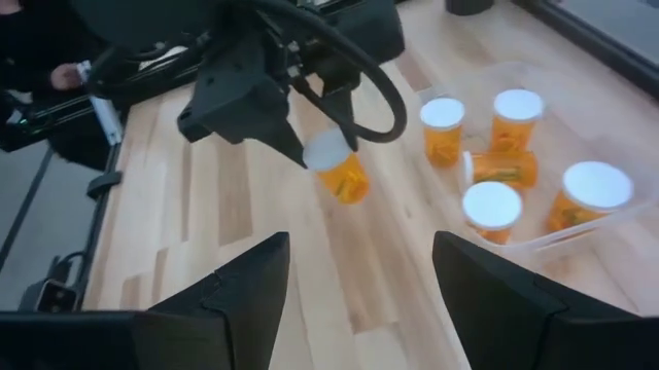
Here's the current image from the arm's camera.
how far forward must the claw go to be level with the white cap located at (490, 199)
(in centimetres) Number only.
16.3
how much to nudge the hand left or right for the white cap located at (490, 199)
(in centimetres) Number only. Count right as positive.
12.3
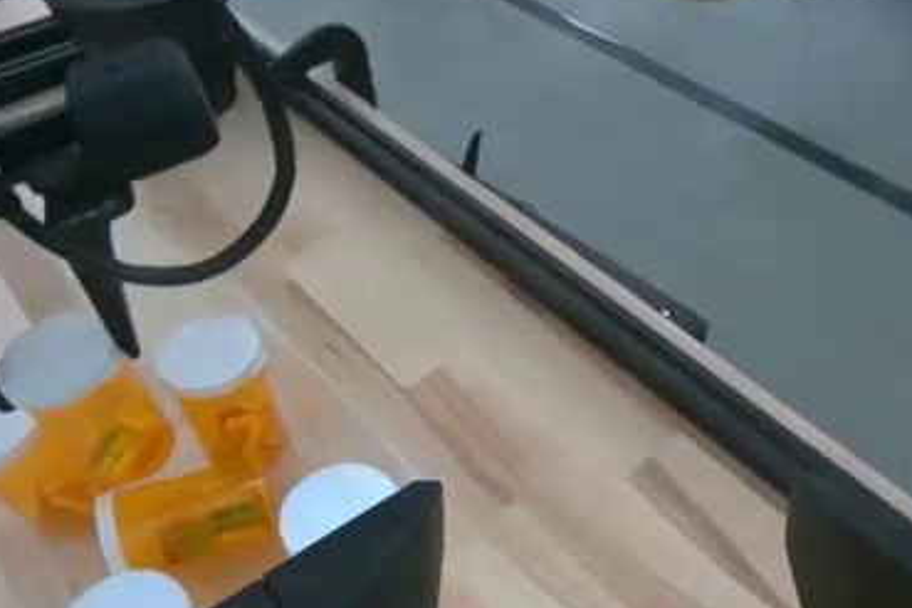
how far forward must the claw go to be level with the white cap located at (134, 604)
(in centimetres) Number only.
13.4
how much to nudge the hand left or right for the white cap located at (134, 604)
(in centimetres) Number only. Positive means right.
-15.2
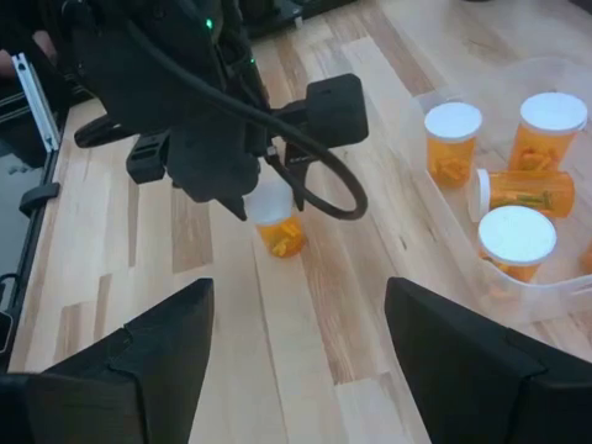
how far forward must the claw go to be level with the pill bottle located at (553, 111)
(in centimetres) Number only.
23.0
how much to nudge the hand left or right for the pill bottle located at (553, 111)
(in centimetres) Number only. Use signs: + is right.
21.9
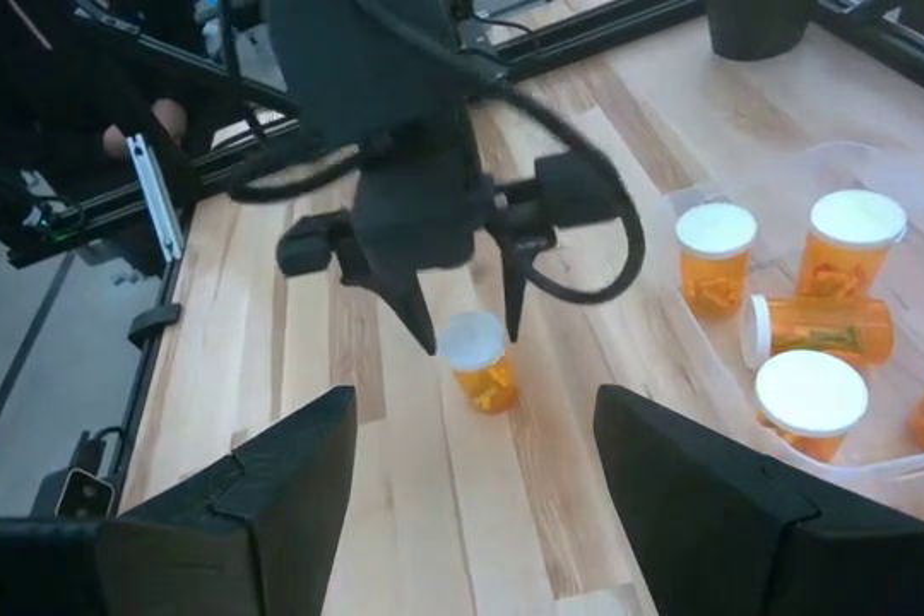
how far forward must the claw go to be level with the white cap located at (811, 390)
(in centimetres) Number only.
13.7
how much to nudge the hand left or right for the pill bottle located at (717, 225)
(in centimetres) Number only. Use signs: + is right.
17.1
